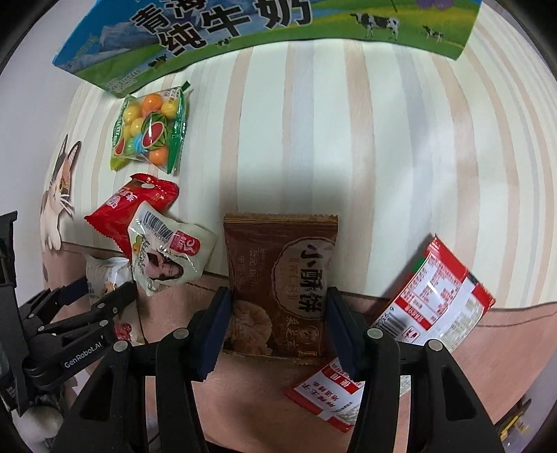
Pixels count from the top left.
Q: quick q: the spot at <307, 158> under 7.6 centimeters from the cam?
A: no
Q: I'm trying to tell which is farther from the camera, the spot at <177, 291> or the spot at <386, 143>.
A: the spot at <177, 291>
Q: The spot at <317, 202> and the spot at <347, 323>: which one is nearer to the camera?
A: the spot at <347, 323>
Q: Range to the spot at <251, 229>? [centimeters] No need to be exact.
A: 10 centimeters
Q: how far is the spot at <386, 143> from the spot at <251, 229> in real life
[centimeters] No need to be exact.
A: 9 centimeters
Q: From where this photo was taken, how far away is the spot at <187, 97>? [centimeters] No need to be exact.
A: 13 centimeters
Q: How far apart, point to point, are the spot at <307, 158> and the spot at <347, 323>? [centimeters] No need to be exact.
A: 9 centimeters
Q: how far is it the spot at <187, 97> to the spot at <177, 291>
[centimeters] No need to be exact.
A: 16 centimeters
